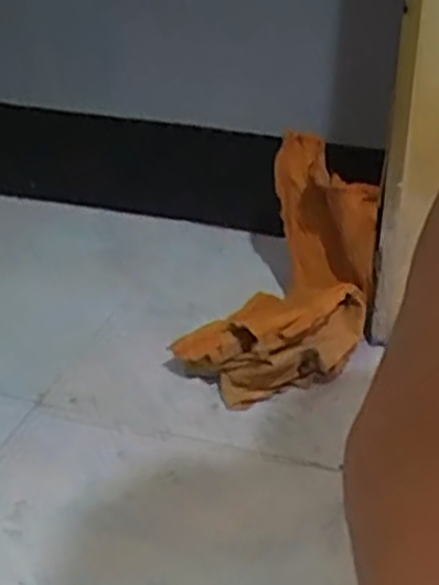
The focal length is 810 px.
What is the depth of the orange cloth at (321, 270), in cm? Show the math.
Opposite edges: (356, 182), (231, 408)
Actual span ≈ 24.6 cm
Span in the image = √((356 − 231)² + (408 − 182)²) = 258 px
Distance from the camera = focal length × actual span ÷ span in the image = 810 × 24.6 ÷ 258 = 77.2 cm
